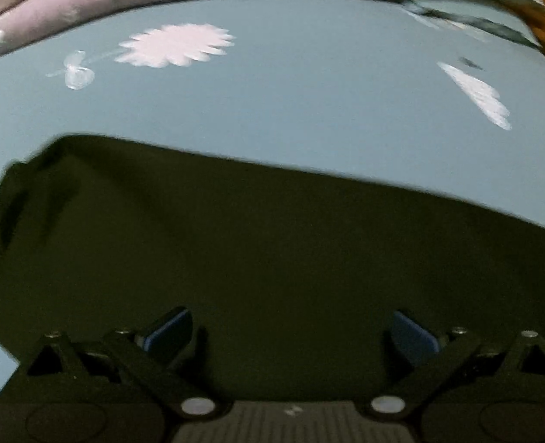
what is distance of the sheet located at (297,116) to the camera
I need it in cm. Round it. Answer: 26 cm
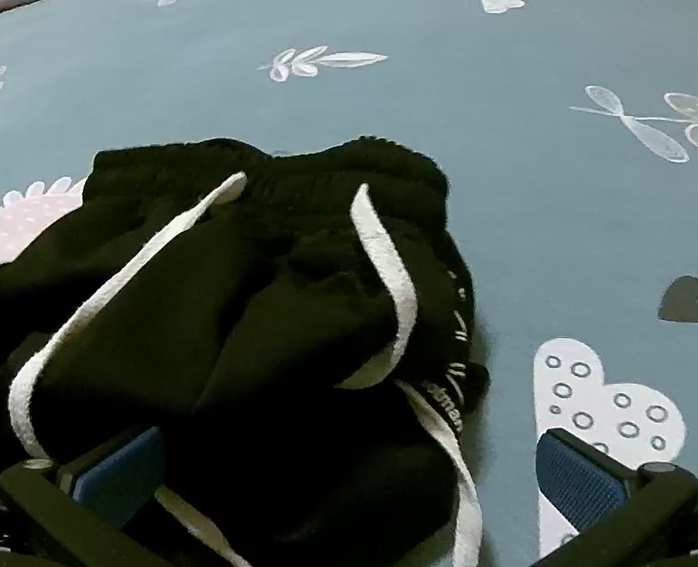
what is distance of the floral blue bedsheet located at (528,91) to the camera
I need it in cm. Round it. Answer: 45 cm
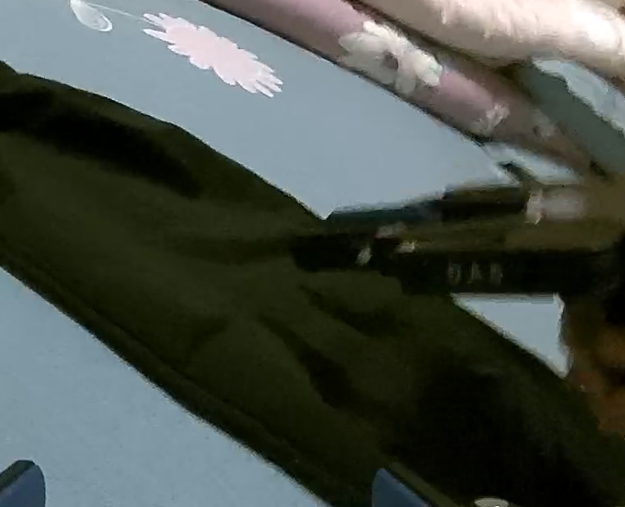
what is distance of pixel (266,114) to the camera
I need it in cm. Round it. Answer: 52 cm
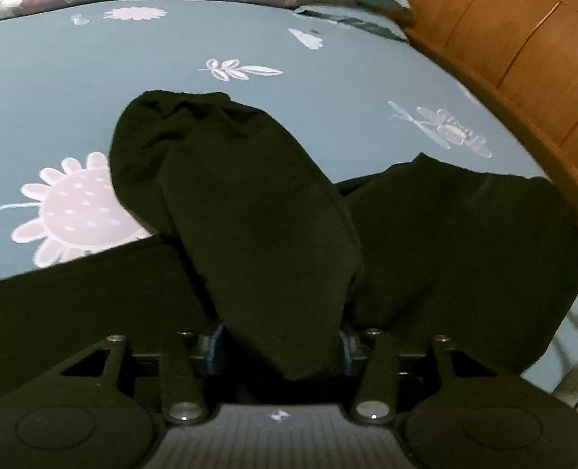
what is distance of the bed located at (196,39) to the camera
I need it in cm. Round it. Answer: 47 cm
